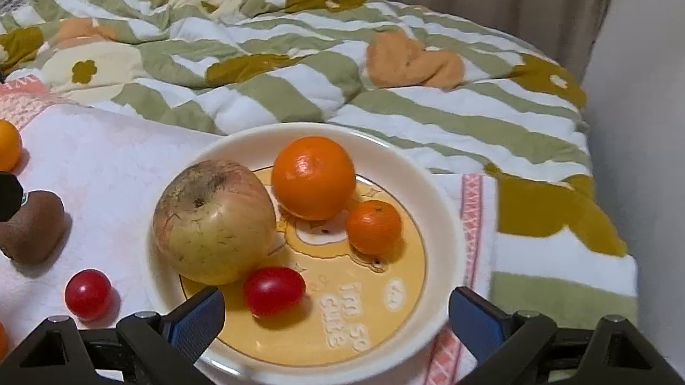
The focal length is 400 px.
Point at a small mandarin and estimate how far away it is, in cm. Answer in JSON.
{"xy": [373, 226], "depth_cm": 24.9}
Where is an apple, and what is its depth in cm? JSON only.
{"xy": [214, 222], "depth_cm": 19.9}
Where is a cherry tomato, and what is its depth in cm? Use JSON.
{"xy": [273, 290], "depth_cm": 21.1}
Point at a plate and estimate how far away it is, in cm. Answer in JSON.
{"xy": [441, 211], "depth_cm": 26.2}
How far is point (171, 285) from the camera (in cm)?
21.9
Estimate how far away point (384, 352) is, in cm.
19.8
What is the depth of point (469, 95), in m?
0.77
